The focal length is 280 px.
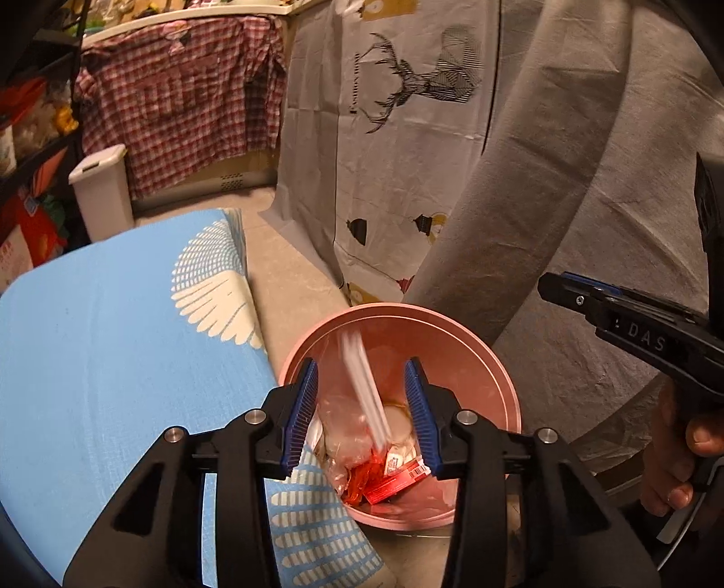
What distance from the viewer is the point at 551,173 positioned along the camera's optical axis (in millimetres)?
225

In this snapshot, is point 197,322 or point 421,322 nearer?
point 197,322

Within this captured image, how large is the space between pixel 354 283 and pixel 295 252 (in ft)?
0.97

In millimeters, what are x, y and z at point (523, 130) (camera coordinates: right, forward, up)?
(166, 215, 169)

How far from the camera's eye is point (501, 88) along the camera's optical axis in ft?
0.80

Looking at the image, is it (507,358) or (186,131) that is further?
(186,131)

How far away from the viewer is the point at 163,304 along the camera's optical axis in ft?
0.75

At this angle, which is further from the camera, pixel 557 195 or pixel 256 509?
pixel 557 195

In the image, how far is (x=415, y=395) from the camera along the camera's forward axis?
0.10m

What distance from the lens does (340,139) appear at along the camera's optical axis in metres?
0.50

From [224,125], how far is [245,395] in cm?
103.8

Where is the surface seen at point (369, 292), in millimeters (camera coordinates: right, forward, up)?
(15, 619, 5)

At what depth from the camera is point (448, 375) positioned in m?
0.35

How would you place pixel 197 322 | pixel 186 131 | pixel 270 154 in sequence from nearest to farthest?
pixel 197 322 < pixel 186 131 < pixel 270 154

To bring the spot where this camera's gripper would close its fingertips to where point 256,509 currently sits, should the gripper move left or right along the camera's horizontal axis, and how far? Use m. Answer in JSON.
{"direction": "left", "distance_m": 0.023}

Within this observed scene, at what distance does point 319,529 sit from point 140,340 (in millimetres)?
217

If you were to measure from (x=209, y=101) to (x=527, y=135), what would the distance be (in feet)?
3.38

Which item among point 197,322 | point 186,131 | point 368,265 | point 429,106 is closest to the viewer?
point 197,322

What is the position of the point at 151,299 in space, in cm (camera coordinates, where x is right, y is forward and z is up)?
(-22.0, 22.9, -0.5)

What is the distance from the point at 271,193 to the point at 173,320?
3.399 feet

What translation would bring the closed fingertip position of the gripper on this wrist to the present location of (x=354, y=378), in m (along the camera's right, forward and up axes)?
(-0.010, 0.231, -0.078)

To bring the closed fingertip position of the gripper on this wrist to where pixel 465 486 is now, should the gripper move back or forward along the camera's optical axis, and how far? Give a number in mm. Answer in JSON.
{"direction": "back", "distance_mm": 79}

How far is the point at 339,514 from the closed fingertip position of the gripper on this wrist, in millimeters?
105

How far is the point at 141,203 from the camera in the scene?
32.99 inches

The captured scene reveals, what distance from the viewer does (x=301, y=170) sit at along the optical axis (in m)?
0.79

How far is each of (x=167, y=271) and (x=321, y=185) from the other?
19.77 inches

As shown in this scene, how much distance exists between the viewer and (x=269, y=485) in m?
0.14
